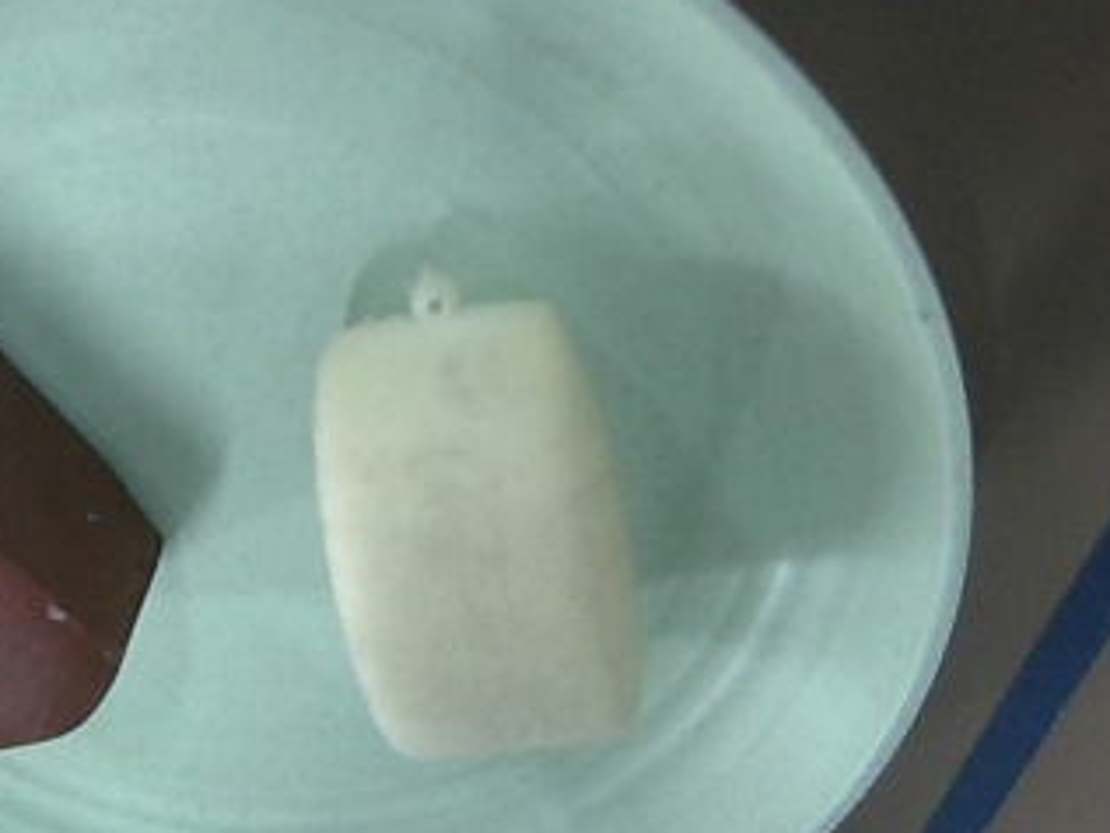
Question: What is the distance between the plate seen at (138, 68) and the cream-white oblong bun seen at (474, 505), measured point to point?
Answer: Somewhere around 6.9 centimeters.

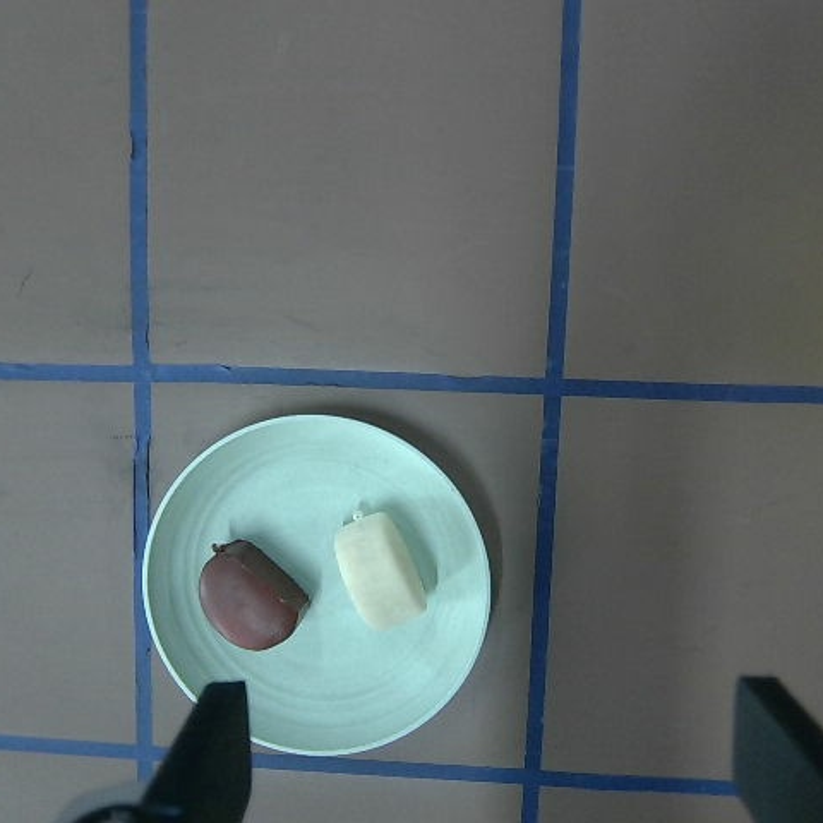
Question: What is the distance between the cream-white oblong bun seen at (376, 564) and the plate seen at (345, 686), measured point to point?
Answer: Somewhere around 9.9 centimeters.

